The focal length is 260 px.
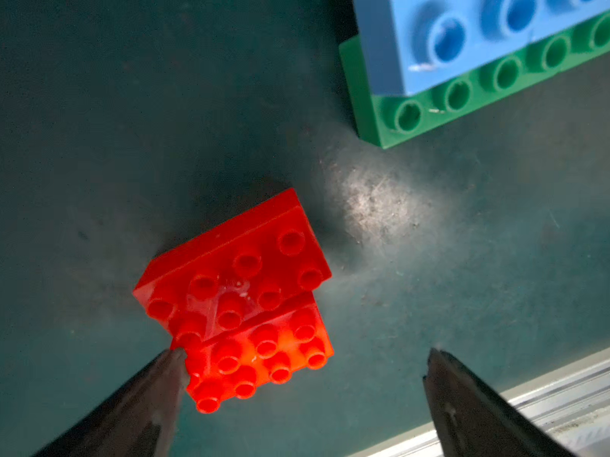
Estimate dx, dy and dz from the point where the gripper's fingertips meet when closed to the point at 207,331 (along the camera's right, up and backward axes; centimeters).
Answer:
(-3.8, 1.2, -0.1)

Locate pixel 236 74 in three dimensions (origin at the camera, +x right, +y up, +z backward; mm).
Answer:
(-22, 47, -81)

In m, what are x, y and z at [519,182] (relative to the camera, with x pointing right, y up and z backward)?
(0.102, 0.020, -0.120)

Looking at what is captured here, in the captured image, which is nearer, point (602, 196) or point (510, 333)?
point (602, 196)

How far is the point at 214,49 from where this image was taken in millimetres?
78

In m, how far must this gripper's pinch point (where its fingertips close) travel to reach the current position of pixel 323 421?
0.10

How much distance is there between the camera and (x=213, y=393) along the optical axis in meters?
0.10

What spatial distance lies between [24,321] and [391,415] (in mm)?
209

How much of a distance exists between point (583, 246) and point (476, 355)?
0.09 m

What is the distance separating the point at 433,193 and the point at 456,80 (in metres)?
0.05

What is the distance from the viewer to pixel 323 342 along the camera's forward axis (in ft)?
0.36

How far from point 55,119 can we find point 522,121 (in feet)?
0.56

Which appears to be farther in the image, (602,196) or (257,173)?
(602,196)

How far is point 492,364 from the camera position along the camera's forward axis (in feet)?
0.59

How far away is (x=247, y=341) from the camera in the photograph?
100 mm

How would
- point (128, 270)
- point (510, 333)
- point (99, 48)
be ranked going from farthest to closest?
point (510, 333), point (128, 270), point (99, 48)

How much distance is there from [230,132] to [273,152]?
1.6 centimetres

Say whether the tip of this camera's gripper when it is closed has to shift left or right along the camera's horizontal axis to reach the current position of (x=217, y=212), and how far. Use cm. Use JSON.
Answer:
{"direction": "left", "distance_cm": 3.5}

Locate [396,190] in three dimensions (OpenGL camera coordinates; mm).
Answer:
(39, 15, -109)

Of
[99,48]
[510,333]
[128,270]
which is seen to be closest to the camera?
[99,48]

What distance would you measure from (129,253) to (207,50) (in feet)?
0.24

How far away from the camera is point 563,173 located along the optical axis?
0.401 ft

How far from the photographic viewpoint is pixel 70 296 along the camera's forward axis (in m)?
0.10

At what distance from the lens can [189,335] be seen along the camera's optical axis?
0.318ft

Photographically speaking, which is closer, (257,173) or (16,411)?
(257,173)

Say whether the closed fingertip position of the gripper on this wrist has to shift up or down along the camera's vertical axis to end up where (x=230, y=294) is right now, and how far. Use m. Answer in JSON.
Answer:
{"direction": "up", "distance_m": 0.026}

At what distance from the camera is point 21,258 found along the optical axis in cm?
9.3
